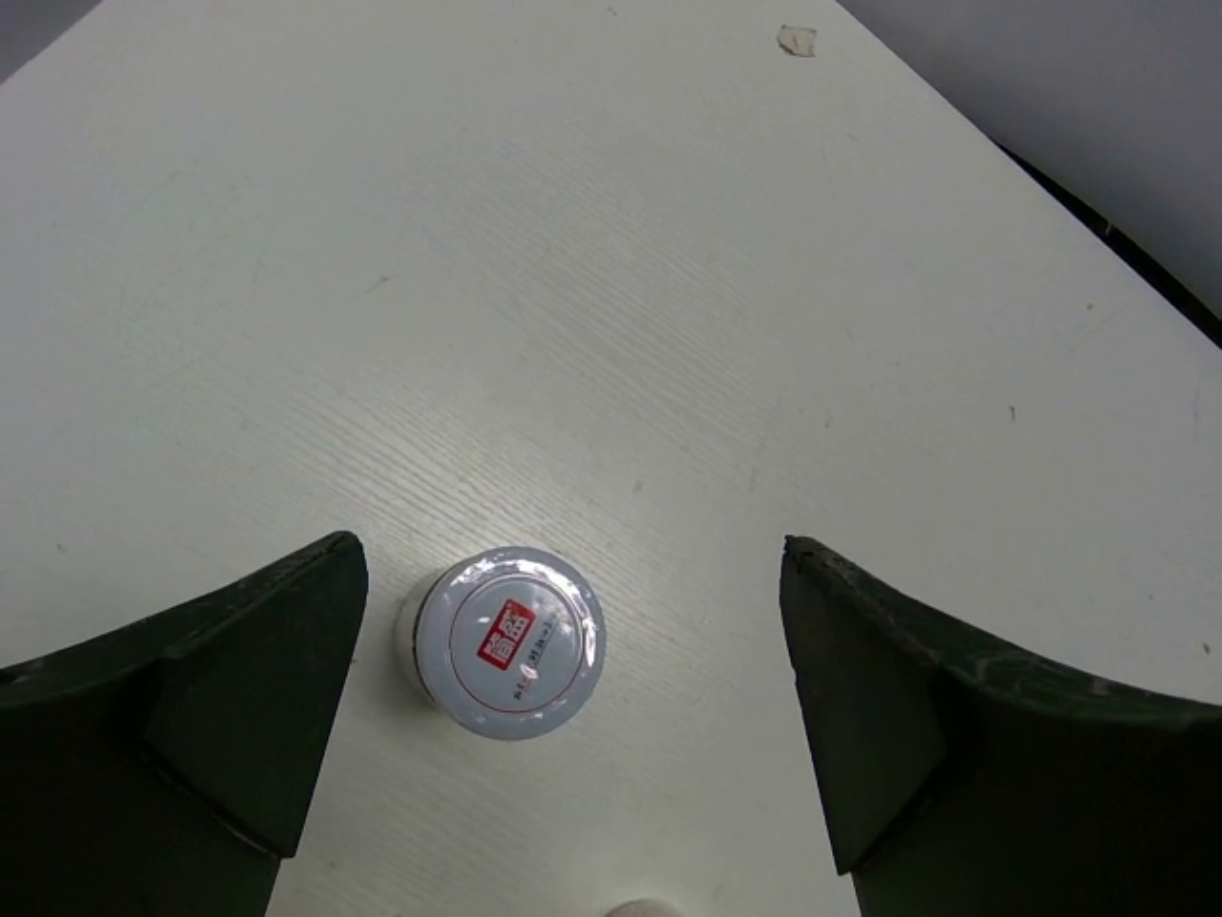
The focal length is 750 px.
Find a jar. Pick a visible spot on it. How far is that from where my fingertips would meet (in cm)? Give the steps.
Where the fingertips would meet: at (569, 550), depth ≈ 14.9 cm
Jar: at (508, 642), depth ≈ 23.8 cm
Forward = object depth − fingertip depth = 23.8 − 14.9 = 8.9 cm
Right of the fingertips ≈ -2.2 cm
Down from the fingertips ≈ 3.9 cm
Straight-line distance = √(forward² + right² + down²) = √(8.9² + (-2.2)² + 3.9²) = 10.0 cm
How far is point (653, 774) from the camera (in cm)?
34.2
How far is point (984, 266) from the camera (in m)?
0.476
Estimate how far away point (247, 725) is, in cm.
10.2
